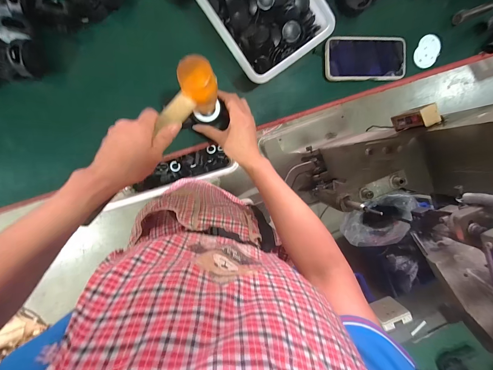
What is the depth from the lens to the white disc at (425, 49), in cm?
49.1
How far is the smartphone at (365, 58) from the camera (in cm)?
47.3
